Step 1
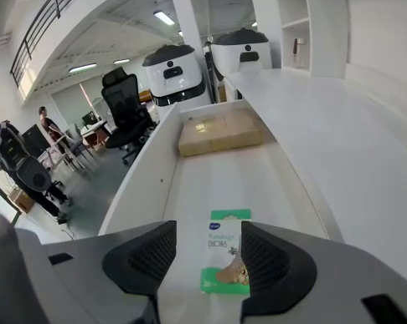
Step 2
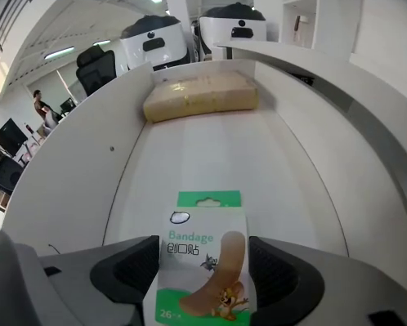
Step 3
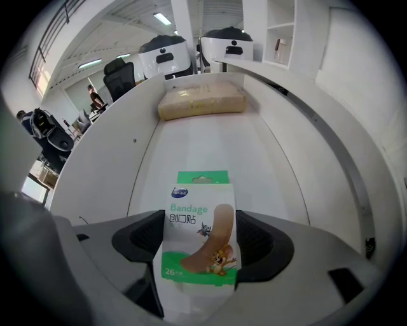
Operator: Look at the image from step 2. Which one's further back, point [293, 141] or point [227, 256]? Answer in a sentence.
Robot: As for point [293, 141] and point [227, 256], the farther away is point [293, 141].
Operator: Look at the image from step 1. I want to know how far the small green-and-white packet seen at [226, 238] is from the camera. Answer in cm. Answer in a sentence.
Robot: The camera is separated from the small green-and-white packet seen at [226, 238] by 16.6 centimeters.
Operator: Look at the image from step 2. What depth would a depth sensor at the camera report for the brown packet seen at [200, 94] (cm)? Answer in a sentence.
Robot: The brown packet seen at [200, 94] sits 21.6 centimeters from the camera.
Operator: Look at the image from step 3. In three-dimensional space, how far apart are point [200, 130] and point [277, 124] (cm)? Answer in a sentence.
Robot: The actual distance between point [200, 130] and point [277, 124] is close to 16.4 centimeters.
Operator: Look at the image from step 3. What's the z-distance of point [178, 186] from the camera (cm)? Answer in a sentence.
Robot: The depth at point [178, 186] is 9.2 centimeters.
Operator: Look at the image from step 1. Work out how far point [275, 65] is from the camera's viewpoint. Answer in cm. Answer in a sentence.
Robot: The camera is separated from point [275, 65] by 94.0 centimeters.
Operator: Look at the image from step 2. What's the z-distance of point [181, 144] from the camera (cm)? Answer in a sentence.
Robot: The camera's distance to point [181, 144] comes out to 19.6 centimeters.
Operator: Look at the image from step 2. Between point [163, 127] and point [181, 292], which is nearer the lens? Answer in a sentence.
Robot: Looking at point [181, 292] and point [163, 127], the camera sits closer to point [181, 292].
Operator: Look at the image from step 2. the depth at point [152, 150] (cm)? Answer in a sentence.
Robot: The camera is separated from point [152, 150] by 19.9 centimeters.
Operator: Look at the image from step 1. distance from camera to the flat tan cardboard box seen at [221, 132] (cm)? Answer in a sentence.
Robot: The camera is separated from the flat tan cardboard box seen at [221, 132] by 32.2 centimeters.
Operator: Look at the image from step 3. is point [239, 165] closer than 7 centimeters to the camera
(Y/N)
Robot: N
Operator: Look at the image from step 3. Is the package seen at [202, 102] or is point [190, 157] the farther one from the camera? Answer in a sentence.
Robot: Comparing how far the package seen at [202, 102] and point [190, 157] are from the camera, the farther is the package seen at [202, 102].
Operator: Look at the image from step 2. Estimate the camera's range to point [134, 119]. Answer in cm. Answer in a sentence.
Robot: The distance between the lens and point [134, 119] is 22.4 centimeters.
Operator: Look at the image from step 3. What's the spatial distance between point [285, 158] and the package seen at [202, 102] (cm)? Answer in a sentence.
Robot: Measured point to point, point [285, 158] and the package seen at [202, 102] are 21.4 centimeters apart.
